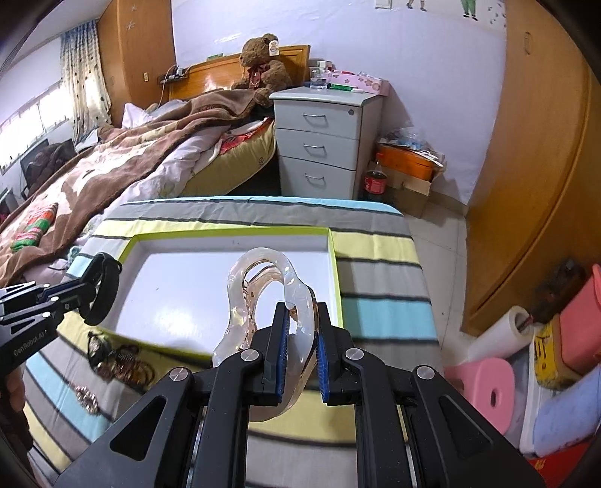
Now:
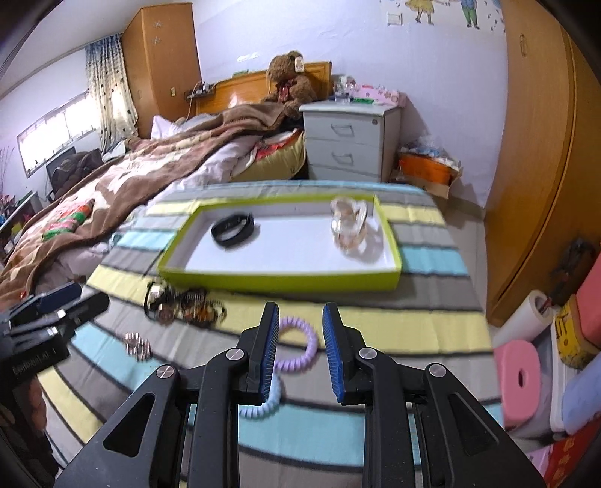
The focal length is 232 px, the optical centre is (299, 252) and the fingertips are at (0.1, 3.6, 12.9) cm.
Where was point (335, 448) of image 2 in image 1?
out of view
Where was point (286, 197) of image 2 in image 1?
[224, 227]
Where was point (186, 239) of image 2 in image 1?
[122, 278]
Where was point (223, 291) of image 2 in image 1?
[152, 351]
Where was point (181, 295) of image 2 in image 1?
[115, 353]
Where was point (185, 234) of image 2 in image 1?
[121, 270]
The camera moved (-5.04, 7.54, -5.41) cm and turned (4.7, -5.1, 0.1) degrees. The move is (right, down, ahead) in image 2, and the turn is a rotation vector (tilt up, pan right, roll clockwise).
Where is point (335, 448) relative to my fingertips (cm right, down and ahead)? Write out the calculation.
In image 1: out of view, so can't triangulate
Estimated depth ≈ 12.5 cm
Right of the camera ≈ 2.7 cm
Down from the camera ≈ 14.7 cm
Offset = (right, down, depth) - fingertips = (2.7, 14.7, 12.5) - (0.1, 3.6, 12.9) = (2.6, 11.1, -0.4) cm
Would closing now pinch that exact spot? no
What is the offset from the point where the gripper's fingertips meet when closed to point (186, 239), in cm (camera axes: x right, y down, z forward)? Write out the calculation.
In image 1: (122, 278)
Lens distortion: too large to triangulate
Estimated depth ≈ 30.8 cm
Right of the camera ≈ -16.3 cm
Down from the camera ≈ -1.8 cm
Offset = (right, down, depth) - fingertips = (-16.3, -1.8, 30.8) - (0.1, 3.6, 12.9) = (-16.4, -5.4, 17.9) cm
Would closing now pinch that exact spot? no
